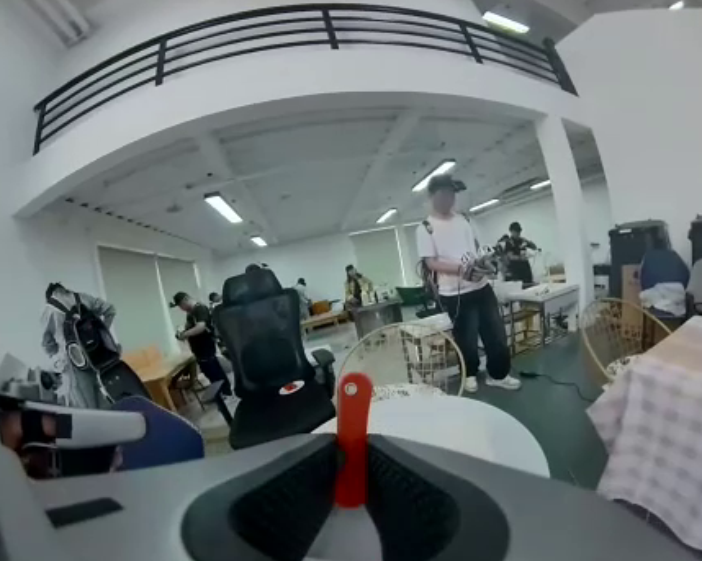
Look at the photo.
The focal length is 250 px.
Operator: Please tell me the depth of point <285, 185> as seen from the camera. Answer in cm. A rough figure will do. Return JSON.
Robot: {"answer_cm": 374}
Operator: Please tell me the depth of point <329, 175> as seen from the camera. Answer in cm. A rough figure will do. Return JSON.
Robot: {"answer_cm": 379}
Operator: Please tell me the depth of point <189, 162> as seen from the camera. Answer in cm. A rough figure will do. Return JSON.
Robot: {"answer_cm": 237}
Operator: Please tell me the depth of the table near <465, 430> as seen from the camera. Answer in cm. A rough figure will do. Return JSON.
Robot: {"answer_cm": 32}
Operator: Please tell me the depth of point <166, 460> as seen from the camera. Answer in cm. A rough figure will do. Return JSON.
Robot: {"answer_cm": 51}
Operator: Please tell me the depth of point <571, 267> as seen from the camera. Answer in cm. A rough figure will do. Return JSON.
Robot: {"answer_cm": 218}
